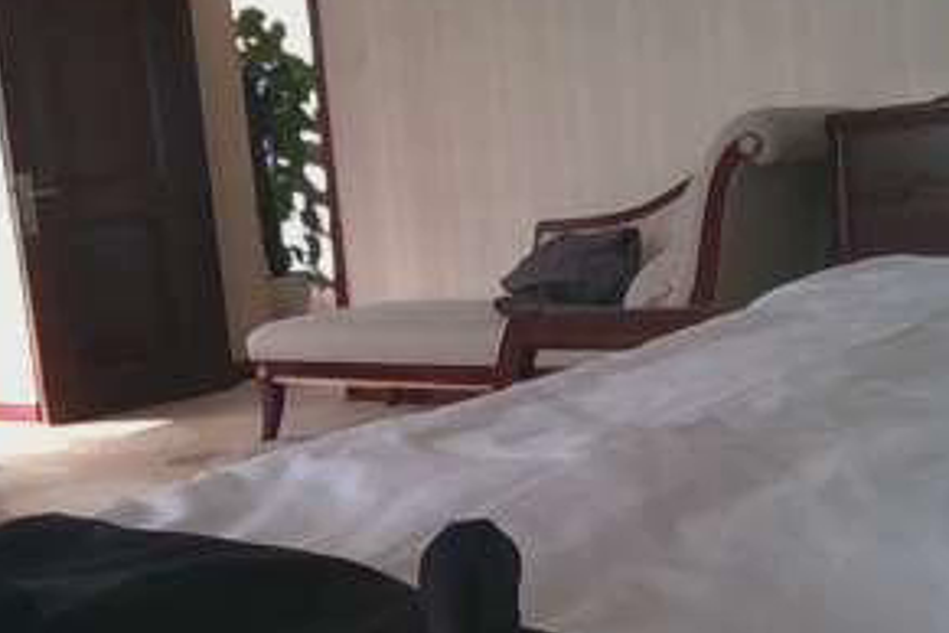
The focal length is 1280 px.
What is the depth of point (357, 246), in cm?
493.1
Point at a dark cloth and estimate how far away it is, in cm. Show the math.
Position in the image: (591, 262)
Edges: (516, 265), (637, 265)
Size in the image = 637 - 516 = 121 px
Real size ≈ 36.0 cm
Depth = focal length × real size / size in the image = 1280 × 36.0 / 121 = 380.8 cm
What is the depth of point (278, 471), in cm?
83.6
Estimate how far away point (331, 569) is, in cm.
52.5
